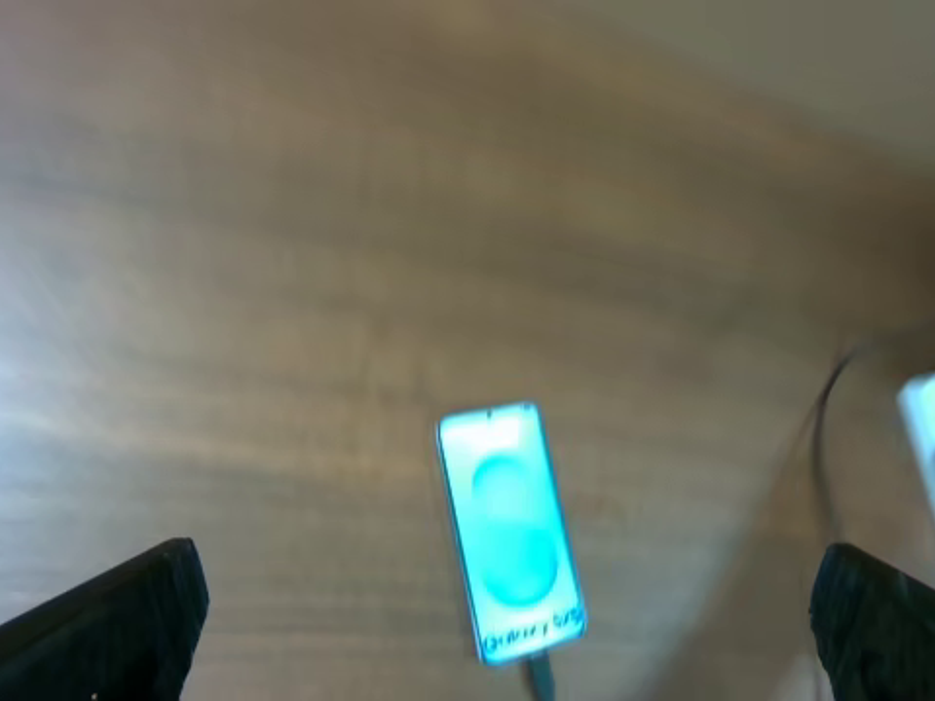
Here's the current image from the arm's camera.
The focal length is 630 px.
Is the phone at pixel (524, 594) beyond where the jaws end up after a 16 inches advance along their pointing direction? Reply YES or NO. NO
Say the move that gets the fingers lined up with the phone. 0.1 inches to the right / 8.9 inches down
